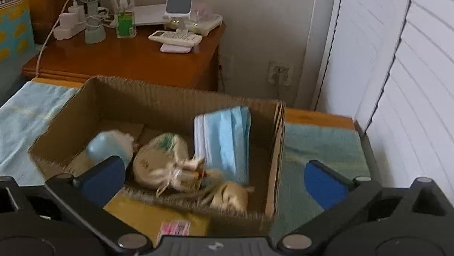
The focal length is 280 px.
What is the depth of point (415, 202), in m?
0.066
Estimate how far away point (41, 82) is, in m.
0.436
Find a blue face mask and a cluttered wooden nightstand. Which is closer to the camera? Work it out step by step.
Blue face mask: at (221, 133), depth: about 27.3 cm
Cluttered wooden nightstand: at (138, 57), depth: about 63.6 cm
Compare the depths: 27.3 < 63.6
Closer: blue face mask
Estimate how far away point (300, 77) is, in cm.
92.8
